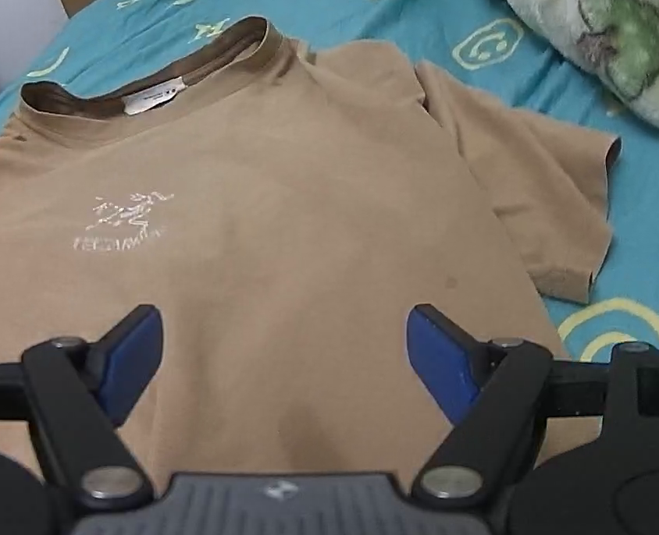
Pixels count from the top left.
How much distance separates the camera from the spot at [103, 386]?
92 millimeters.

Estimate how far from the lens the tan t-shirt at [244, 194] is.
330 millimeters.

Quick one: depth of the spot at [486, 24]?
502 millimeters.

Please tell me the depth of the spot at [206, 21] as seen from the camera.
611 millimeters.

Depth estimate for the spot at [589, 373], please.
89 millimeters.

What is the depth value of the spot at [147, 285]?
286 millimeters.

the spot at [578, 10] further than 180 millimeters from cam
Yep.

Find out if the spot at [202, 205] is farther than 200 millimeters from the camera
Yep.

